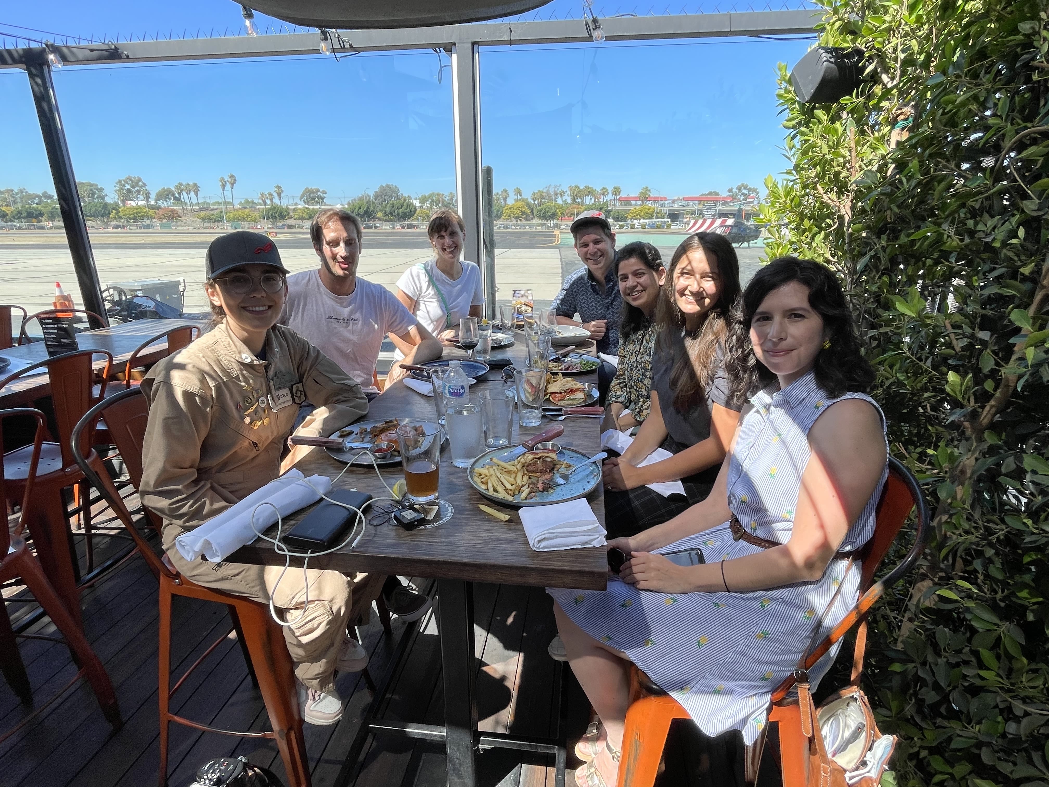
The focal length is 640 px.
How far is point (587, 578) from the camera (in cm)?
99.1
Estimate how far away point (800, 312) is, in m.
1.253
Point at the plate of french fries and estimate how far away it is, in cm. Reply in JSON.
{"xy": [531, 476], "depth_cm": 124.6}
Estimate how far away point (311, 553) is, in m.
1.040
